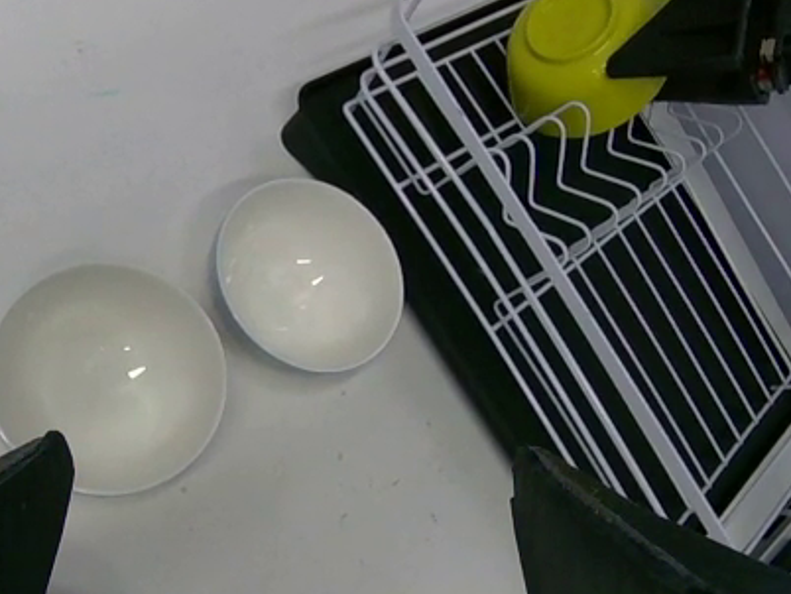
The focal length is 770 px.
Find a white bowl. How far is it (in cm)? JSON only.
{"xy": [307, 260], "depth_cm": 47.9}
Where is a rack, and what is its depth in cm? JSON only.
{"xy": [691, 299], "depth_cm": 60.0}
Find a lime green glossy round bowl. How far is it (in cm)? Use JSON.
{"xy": [565, 38], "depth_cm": 48.8}
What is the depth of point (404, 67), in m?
0.52
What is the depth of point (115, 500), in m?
0.42
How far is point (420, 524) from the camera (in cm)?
50.6
